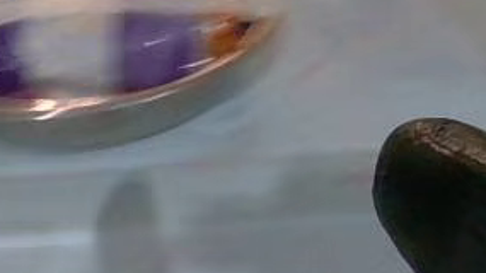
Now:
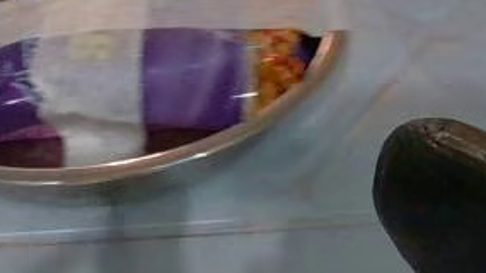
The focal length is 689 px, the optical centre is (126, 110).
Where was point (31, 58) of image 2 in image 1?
[17, 36]
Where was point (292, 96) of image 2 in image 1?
[232, 60]
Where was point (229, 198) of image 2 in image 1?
[182, 145]
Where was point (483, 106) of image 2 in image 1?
[386, 82]
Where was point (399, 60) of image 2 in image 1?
[322, 50]
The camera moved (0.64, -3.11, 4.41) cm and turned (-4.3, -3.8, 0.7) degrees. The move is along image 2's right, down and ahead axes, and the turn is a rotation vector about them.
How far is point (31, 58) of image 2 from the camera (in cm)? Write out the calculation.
Same point in image 1: (17, 36)
Lens distortion: small
Without the rotation = (17, 36) rotated by (4.3, 3.8, -0.7) degrees = (61, -15)
Disparity in y = -15 - 58 = -73 px
Pixels from centre = -15 - 110 = -125 px
Depth = (focal length × move down - pixels from centre × move ahead) / disparity = (689 × (-3.11) - (-125) × 4.41) / (-73) = (-2142.79 - (-551.25)) / (-73) = -1591.54 / (-73) = 21.8 cm
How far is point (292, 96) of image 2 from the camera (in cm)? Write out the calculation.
Same point in image 1: (232, 60)
Lens distortion: small
Without the rotation = (232, 60) rotated by (4.3, 3.8, -0.7) degrees = (280, 5)
Disparity in y = 5 - 96 = -91 px
Pixels from centre = 5 - 110 = -105 px
Depth = (focal length × move down - pixels from centre × move ahead) / disparity = (689 × (-3.11) - (-105) × 4.41) / (-91) = (-2142.79 - (-463.05)) / (-91) = -1679.74 / (-91) = 18.5 cm
